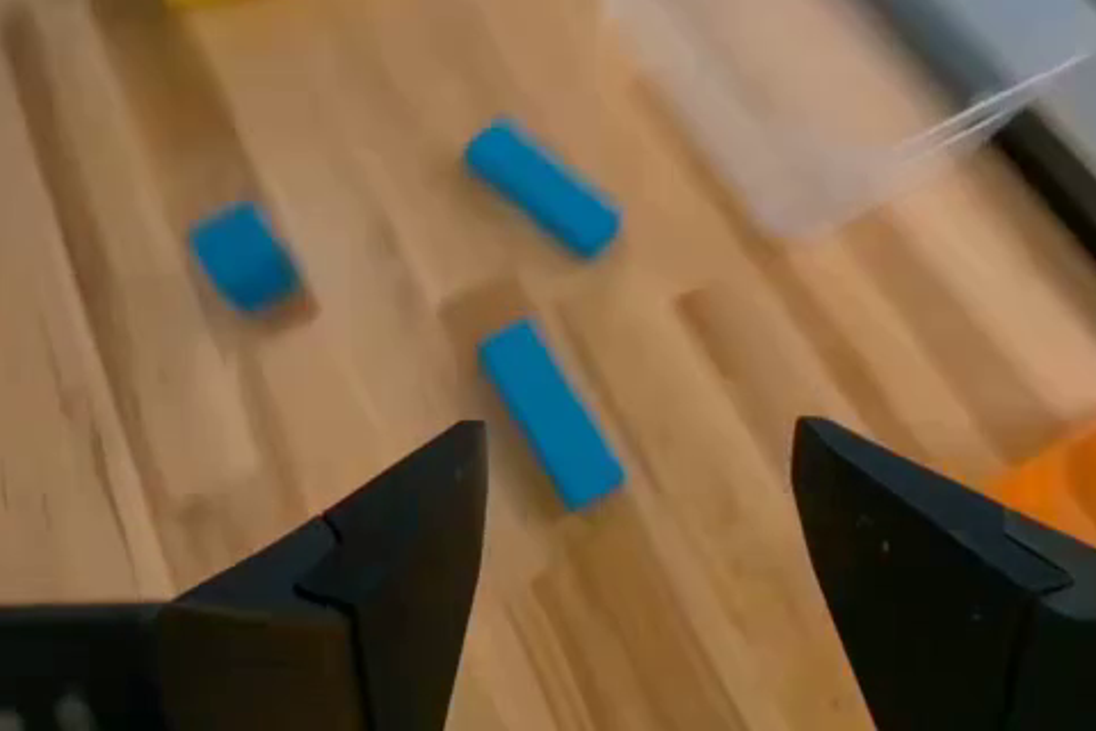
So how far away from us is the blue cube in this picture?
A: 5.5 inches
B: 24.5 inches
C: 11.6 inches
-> C
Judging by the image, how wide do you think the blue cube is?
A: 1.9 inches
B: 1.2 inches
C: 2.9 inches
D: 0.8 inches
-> B
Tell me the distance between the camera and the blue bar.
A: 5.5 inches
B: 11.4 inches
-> B
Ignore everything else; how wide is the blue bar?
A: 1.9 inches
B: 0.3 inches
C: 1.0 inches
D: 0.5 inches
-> C
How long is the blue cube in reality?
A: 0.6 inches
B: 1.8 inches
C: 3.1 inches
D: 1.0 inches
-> B
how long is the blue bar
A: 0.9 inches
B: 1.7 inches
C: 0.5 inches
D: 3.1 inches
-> D
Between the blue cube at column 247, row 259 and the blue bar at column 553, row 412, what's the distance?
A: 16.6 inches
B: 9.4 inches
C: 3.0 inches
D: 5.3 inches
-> D
